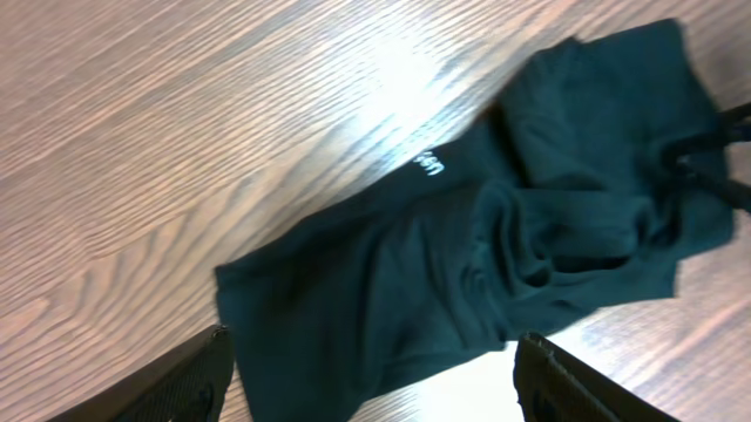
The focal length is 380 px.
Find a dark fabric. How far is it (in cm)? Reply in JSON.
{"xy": [467, 256], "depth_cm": 26.7}
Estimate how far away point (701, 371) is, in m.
0.313
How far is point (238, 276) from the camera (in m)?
0.295
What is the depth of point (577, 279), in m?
0.273
